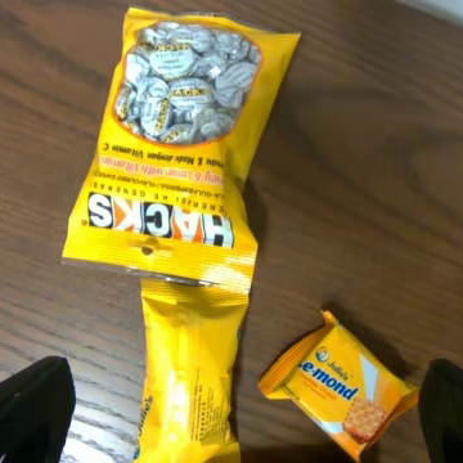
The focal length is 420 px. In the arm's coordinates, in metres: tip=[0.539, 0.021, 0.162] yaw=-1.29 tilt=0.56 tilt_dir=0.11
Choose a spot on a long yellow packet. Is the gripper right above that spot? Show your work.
Long yellow packet: at (193, 314)
Where the gripper would land: (213, 314)
Offset right in the picture ≈ -0.011 m
Offset up in the picture ≈ 0.000 m
Picture right, in the arm's axes = (cos(yaw), sin(yaw)) = (cos(-1.29), sin(-1.29)) = (0.277, -0.961)
Picture up, in the arm's axes = (-sin(yaw), cos(yaw)) = (0.961, 0.277)
Move = offset right * picture right + offset up * picture up = -0.011 * (0.277, -0.961) + 0.000 * (0.961, 0.277) = (-0.003, 0.011) m
New position = tip + move = (0.539, 0.021) + (-0.003, 0.011) = (0.536, 0.032) m
Distance to move = sqrt((-0.003)^2 + 0.011^2) = 0.011 m
Lined up (within 0.02 m)? 0.011 < 0.02, so yes
